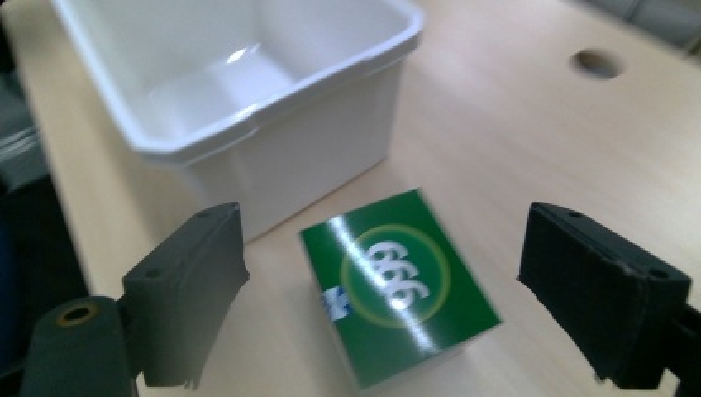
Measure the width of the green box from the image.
About 74 mm
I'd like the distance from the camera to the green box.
About 175 mm
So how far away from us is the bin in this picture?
About 362 mm
